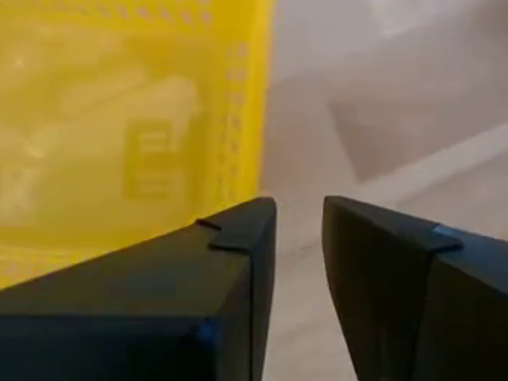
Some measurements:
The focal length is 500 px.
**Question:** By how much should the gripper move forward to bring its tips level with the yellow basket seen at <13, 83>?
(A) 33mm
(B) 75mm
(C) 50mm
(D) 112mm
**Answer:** (B) 75mm

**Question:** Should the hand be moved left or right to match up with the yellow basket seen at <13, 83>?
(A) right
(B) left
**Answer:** (B) left

